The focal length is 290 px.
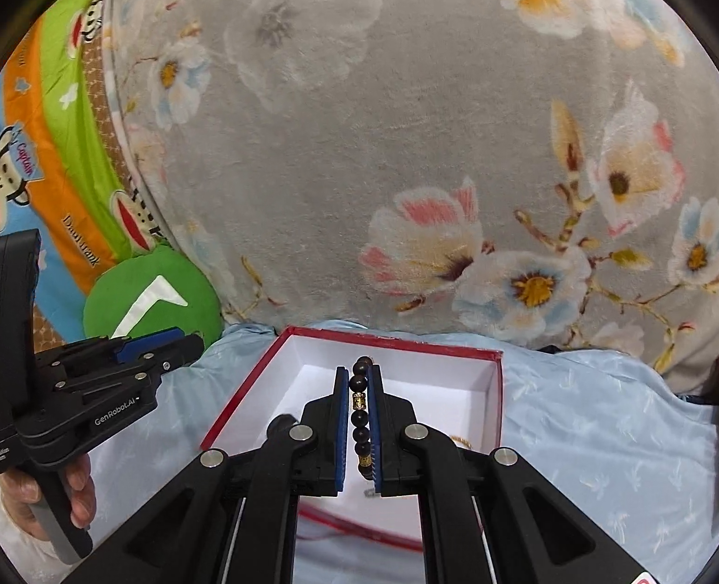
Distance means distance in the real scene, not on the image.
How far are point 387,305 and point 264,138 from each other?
0.321 meters

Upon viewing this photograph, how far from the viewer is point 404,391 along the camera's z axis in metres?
0.416

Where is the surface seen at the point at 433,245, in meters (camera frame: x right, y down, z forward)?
(0.098, -0.063, 0.373)

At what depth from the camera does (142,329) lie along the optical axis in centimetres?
49.7

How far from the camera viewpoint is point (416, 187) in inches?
12.83

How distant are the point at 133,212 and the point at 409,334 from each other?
0.673 m

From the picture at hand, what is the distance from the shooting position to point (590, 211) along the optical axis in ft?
0.853

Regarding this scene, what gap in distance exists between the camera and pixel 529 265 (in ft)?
1.123

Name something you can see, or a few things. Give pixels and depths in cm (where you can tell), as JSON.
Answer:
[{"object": "dark bead bracelet", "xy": [359, 414]}, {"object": "open box", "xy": [492, 393]}, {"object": "flowered blanket", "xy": [357, 179], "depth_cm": 34.1}]

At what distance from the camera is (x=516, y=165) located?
268mm

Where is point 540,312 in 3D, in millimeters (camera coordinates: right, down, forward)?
(280, 29, 384)

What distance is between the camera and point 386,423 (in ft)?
0.277

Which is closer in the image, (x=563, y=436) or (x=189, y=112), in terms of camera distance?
(x=563, y=436)

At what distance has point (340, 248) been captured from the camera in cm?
42.7

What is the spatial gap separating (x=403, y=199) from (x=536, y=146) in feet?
0.578

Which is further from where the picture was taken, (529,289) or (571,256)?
(529,289)

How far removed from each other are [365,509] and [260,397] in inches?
8.64

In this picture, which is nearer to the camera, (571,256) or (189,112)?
(571,256)
